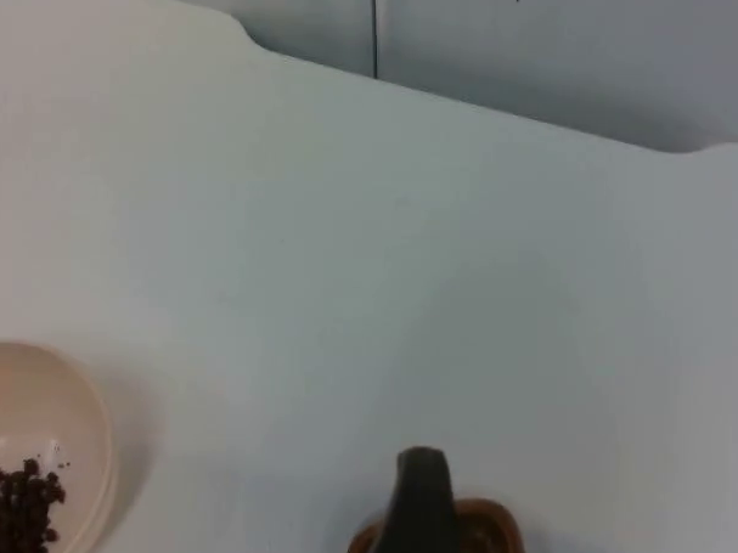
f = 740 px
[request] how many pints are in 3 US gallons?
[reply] There are 24 pints in 3 US gallons.
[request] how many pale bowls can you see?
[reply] There is one pale bowl, partly in view.
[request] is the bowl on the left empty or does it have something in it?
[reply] has dark bits in it
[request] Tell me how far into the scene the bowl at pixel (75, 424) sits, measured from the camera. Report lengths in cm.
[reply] Approximately 44.8 centimeters.
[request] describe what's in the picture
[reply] A white tabletop with a pale bowl holding dark crumbly bits at the left edge and a brown object at the bottom, partly hidden by a dark gripper part.
